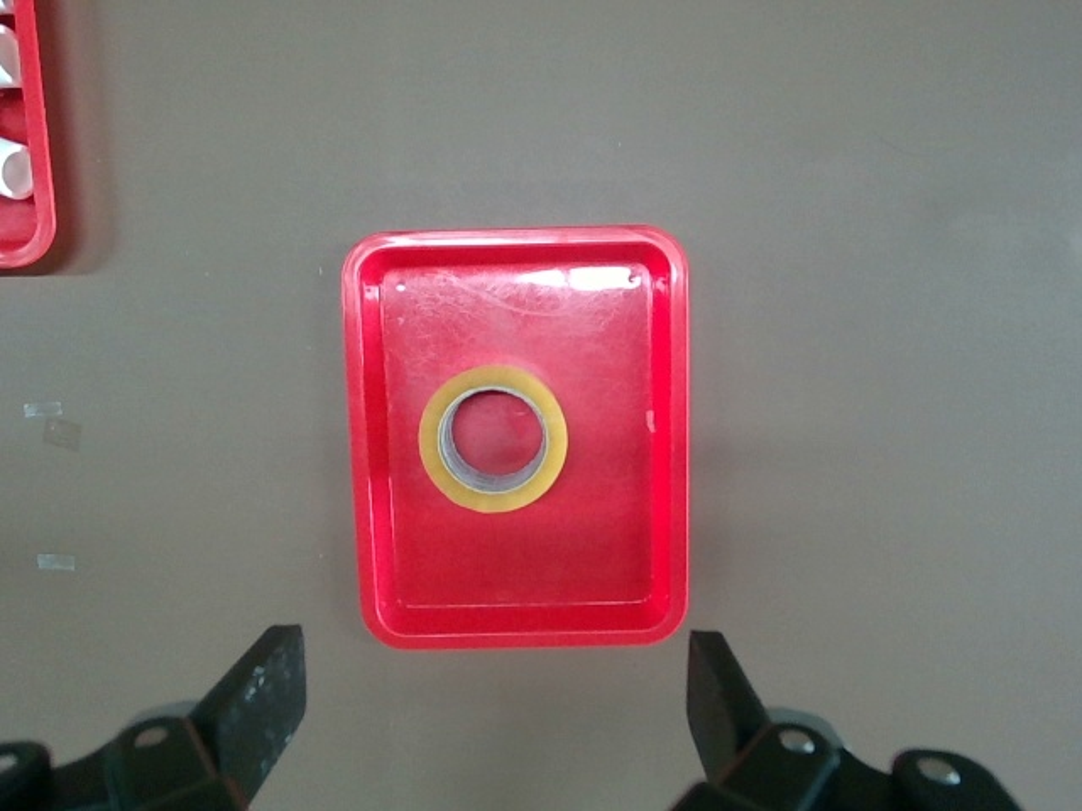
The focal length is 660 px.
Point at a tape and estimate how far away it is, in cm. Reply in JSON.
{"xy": [479, 490], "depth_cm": 49.7}
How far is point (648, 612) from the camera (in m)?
0.545
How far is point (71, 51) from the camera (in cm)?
51.2
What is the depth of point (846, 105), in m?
0.513
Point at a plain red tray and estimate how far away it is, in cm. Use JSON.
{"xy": [580, 308], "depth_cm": 53.1}
